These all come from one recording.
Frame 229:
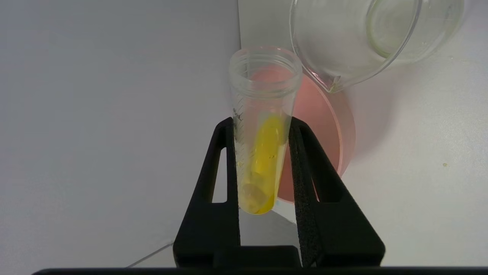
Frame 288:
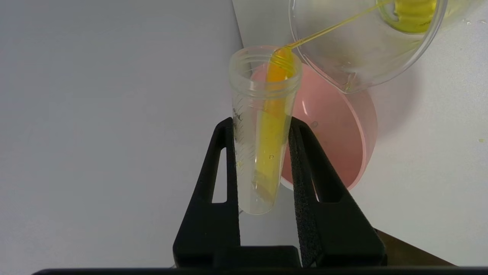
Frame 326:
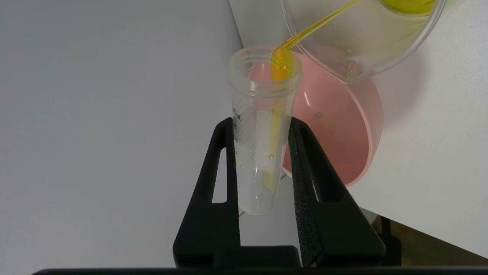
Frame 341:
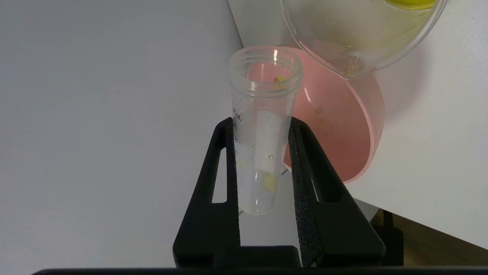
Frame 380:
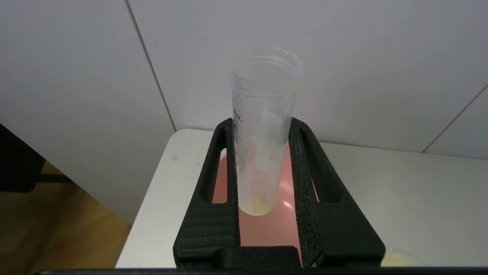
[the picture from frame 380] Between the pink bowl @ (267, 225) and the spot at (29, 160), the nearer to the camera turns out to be the pink bowl @ (267, 225).
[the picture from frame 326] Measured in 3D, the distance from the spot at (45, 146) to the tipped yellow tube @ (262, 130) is 230 mm.
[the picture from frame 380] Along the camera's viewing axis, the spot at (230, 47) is 284 mm out.
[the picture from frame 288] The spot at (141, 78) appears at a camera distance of 277 mm.
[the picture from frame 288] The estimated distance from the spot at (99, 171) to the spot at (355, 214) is 275 mm.
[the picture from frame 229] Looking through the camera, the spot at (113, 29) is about 261 mm away.
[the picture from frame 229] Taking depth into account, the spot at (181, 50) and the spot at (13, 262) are 290 mm apart.
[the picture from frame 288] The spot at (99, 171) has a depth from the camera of 269 mm.
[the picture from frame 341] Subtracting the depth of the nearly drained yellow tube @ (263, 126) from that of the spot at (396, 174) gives 172 mm.
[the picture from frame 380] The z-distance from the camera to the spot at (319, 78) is 296 mm.
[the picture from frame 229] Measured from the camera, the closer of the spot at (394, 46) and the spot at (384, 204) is the spot at (394, 46).
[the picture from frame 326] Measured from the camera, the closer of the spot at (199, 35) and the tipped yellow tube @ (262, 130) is the tipped yellow tube @ (262, 130).
